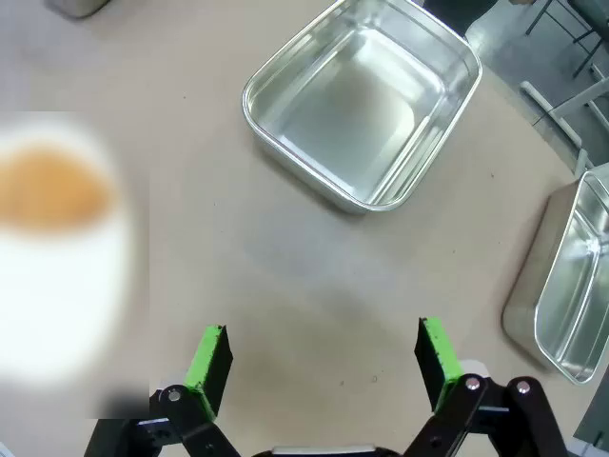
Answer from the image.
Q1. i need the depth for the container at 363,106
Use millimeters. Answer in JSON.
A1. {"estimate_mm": 272}

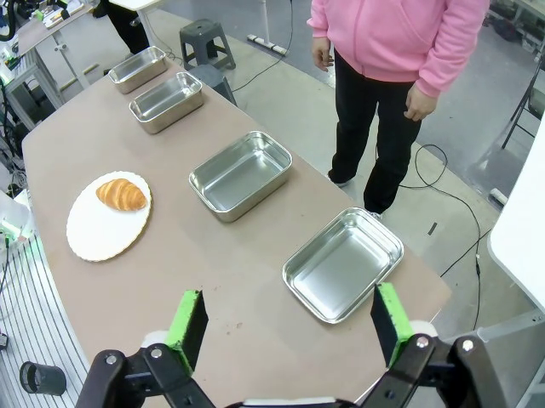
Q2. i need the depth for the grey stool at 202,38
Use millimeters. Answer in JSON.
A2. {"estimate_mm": 1952}

